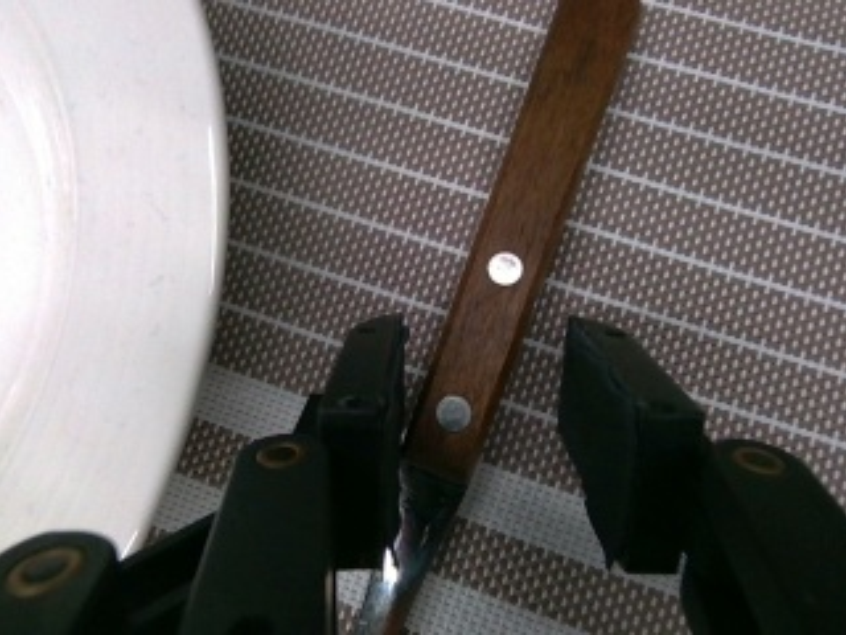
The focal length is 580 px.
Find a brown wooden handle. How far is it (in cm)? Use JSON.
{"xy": [590, 35], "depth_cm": 9.7}
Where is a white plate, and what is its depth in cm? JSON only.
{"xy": [48, 136], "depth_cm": 11.3}
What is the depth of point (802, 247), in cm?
11.4
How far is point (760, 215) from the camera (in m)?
0.115
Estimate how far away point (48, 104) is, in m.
0.110
